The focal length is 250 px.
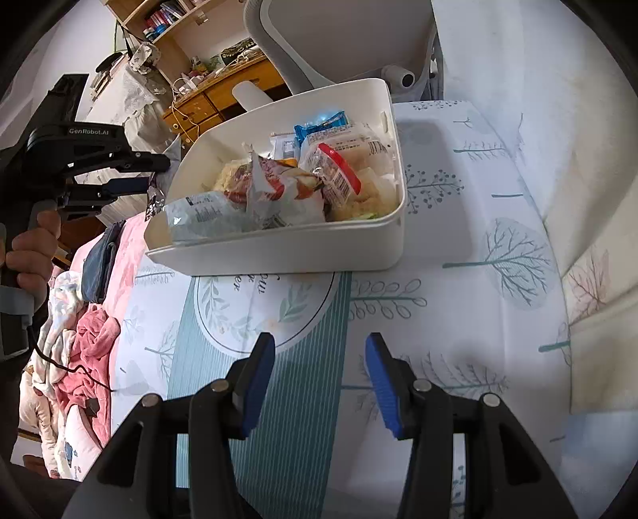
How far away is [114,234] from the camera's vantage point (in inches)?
31.22

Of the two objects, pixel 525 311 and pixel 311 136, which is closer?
pixel 525 311

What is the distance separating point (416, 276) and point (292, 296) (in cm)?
12.3

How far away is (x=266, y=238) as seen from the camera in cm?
17.9

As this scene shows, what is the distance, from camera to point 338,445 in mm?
171

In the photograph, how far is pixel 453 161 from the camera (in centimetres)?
24.6

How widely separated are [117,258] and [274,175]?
0.991 meters

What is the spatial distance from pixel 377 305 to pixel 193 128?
1.365 m

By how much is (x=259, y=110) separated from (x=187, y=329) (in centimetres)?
32.6

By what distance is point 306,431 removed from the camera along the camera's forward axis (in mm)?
185

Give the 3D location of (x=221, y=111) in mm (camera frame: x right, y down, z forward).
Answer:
(-493, -822, 958)

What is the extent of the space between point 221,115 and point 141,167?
3.768ft

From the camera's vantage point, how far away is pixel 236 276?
0.285 m

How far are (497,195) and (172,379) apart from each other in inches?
17.92

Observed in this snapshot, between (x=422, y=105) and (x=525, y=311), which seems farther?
(x=422, y=105)

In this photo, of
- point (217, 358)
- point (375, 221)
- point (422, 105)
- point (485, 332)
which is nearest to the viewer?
point (375, 221)

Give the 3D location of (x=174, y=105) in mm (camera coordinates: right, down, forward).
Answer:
(-755, -878, 874)

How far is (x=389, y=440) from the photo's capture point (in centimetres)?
16.0

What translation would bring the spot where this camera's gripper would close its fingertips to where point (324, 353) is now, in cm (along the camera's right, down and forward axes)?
(0.3, 3.4, 8.1)

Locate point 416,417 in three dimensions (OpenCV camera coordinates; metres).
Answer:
(0.029, 0.043, 0.061)

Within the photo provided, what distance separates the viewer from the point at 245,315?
0.843 ft

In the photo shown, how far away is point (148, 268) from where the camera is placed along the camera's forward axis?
1.240 feet

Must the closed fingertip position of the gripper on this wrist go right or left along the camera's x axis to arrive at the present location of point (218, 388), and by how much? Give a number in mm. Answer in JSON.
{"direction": "left", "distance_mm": 36}

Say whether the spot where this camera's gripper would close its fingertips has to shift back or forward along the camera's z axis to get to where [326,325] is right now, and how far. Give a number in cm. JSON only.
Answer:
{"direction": "forward", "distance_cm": 9.2}

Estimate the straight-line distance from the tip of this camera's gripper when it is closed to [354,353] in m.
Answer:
0.084

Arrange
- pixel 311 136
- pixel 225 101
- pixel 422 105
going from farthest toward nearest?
pixel 225 101 > pixel 422 105 > pixel 311 136
